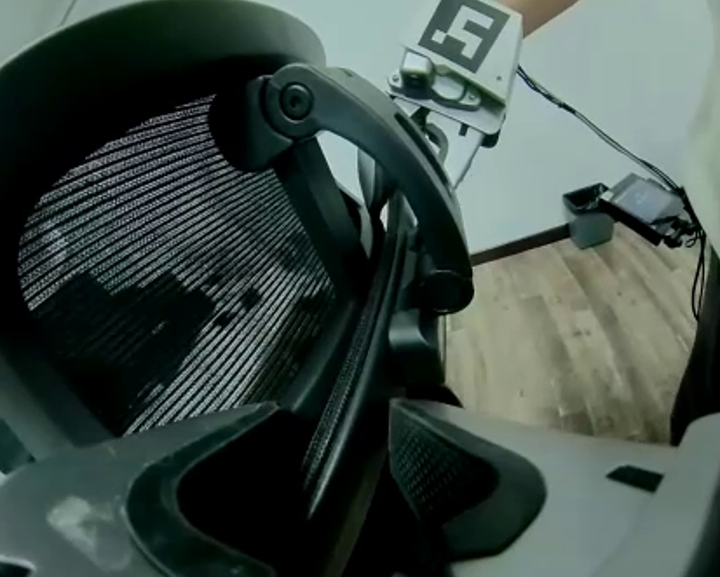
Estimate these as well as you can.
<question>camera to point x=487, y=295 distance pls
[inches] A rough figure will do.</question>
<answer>It's about 57 in away.</answer>
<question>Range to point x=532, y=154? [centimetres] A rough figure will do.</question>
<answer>I'd say 118 cm.</answer>
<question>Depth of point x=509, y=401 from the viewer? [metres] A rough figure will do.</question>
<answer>0.96 m.</answer>
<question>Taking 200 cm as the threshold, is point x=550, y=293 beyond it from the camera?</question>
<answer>No.</answer>
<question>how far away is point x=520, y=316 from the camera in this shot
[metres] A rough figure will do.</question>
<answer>Its depth is about 1.23 m.</answer>
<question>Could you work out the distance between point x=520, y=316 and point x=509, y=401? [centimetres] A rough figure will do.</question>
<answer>approx 45 cm</answer>
